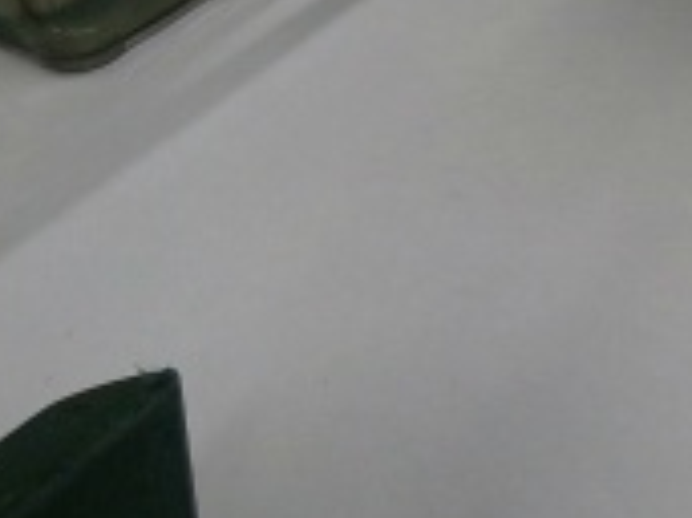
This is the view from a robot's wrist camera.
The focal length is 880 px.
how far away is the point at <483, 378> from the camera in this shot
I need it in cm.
15.0 cm

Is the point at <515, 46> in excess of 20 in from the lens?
no

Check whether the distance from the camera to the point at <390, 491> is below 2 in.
no

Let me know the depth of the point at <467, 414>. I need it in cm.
14.6 cm

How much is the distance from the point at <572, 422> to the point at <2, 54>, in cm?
15.9 cm

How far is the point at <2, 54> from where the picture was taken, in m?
0.227 m

